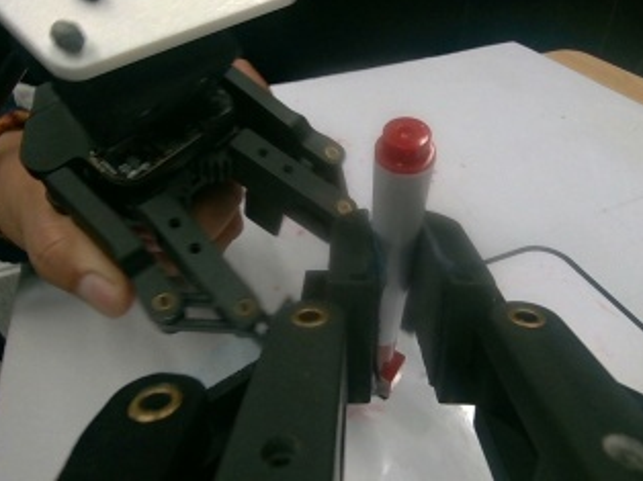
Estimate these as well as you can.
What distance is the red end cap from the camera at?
79 mm.
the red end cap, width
10 mm.
